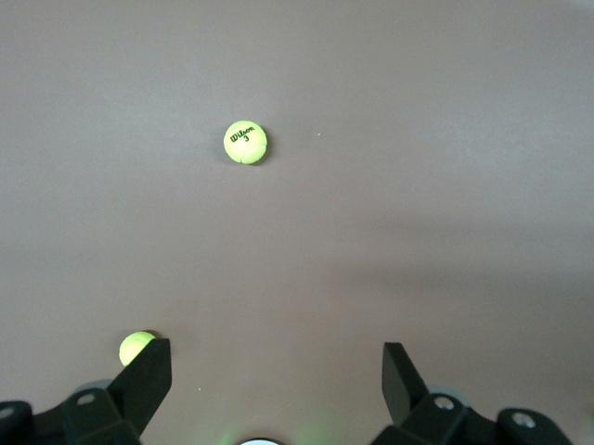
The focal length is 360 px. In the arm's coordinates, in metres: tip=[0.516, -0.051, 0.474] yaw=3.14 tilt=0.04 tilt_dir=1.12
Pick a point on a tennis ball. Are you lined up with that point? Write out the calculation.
Tennis ball: pixel (244, 141)
Going straight down, the gripper lands at: (299, 228)
Offset right in the image: about -0.080 m
Offset up in the image: about 0.147 m
Image right, in the arm's axes = (cos(yaw), sin(yaw)) = (cos(3.14), sin(3.14)) = (-1.000, 0.002)
Image up, in the arm's axes = (-sin(yaw), cos(yaw)) = (-0.002, -1.000)
Move = offset right * image right + offset up * image up = -0.080 * (-1.000, 0.002) + 0.147 * (-0.002, -1.000) = (0.080, -0.147) m
Goal = tip + move = (0.516, -0.051) + (0.080, -0.147) = (0.596, -0.198) m
Distance to move = sqrt(0.080^2 + (-0.147)^2) = 0.167 m
Lined up (within 0.02 m)? 0.167 >= 0.02, so no
